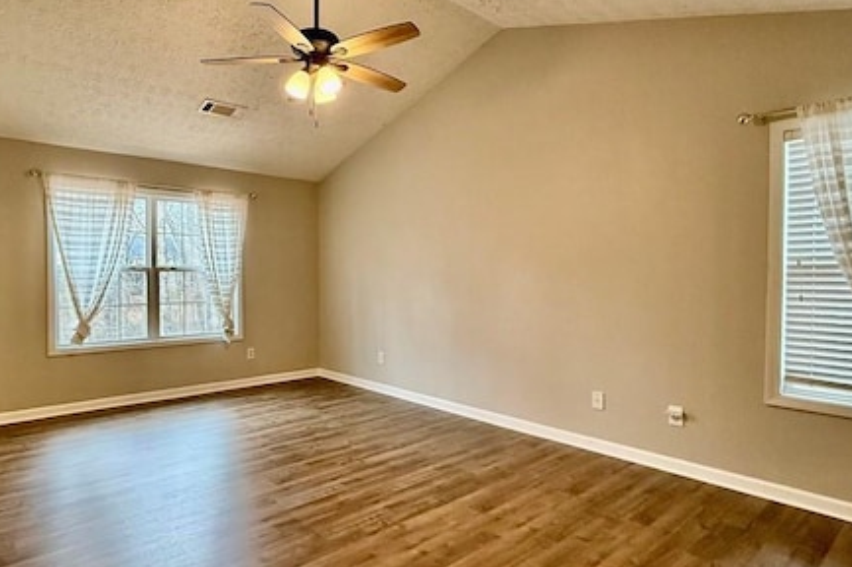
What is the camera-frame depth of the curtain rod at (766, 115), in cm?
309.9
